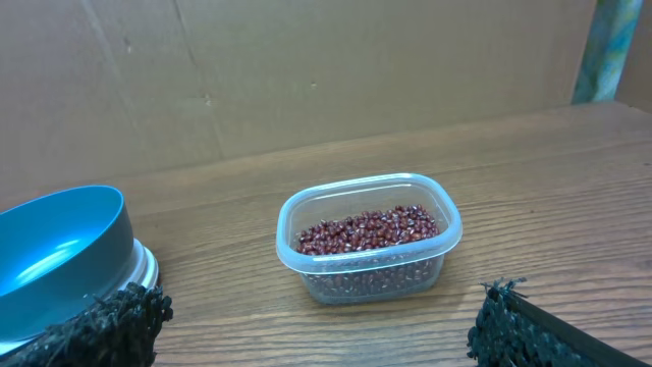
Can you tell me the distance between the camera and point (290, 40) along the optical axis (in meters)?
0.547

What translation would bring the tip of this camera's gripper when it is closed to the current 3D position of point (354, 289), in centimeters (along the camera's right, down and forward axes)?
(2.7, 5.7, 18.9)

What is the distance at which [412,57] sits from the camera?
57.1 cm

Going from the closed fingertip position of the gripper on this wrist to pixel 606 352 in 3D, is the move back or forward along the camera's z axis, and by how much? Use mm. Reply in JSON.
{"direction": "back", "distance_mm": 34}

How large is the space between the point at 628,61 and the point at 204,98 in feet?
2.580

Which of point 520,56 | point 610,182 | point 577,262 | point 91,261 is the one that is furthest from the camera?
point 520,56

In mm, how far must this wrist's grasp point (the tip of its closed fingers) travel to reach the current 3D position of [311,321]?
219

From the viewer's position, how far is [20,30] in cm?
52.0

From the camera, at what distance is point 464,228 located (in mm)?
367

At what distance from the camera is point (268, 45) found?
55.0cm

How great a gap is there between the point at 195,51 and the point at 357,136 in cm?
32.0

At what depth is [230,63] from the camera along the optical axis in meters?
0.561

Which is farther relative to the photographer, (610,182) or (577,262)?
(610,182)

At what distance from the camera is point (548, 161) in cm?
45.8

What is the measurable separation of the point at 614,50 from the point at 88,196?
0.857 meters

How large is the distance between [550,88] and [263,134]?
0.544m

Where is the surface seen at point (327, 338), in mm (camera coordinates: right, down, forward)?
(4, 132, 277)

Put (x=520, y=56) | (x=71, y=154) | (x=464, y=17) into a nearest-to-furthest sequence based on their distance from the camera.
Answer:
(x=464, y=17) < (x=520, y=56) < (x=71, y=154)

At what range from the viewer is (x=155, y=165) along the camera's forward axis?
649 millimetres

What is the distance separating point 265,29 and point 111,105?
1.016 ft

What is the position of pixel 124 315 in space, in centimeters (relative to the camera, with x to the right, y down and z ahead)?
(-4.7, 3.2, 7.7)

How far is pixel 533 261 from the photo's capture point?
31.3cm

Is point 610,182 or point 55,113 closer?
point 610,182

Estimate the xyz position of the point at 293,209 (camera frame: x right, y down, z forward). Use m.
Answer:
(-0.029, 0.028, 0.333)

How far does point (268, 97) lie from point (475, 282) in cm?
44.8

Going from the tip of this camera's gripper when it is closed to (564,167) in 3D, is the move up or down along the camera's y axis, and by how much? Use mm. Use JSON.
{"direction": "up", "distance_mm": 54}

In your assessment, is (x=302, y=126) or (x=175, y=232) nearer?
(x=175, y=232)
